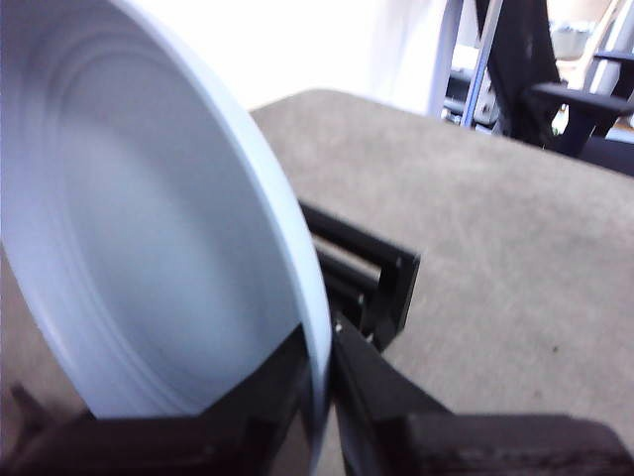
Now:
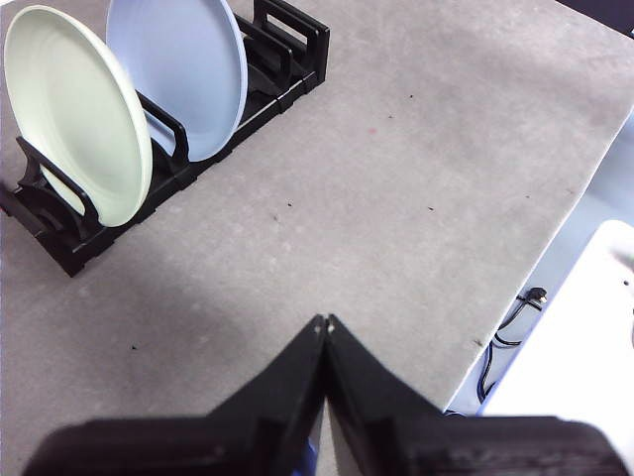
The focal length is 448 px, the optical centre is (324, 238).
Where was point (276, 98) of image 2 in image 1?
hidden
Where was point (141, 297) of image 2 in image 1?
out of view
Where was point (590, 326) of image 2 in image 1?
out of view
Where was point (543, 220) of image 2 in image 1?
out of view
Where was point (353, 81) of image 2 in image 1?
[451, 327]
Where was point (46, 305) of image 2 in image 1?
out of view
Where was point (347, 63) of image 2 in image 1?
[432, 296]
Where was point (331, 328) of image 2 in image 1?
on the gripper
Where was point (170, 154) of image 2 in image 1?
out of view
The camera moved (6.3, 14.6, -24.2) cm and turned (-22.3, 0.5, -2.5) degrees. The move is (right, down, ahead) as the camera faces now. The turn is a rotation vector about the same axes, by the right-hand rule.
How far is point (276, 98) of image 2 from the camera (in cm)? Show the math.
Match in image 1: hidden, so can't triangulate
Depth by eye ≈ 56.3 cm
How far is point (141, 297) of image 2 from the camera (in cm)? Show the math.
Match in image 1: out of view, so can't triangulate
Depth by eye ≈ 44.3 cm
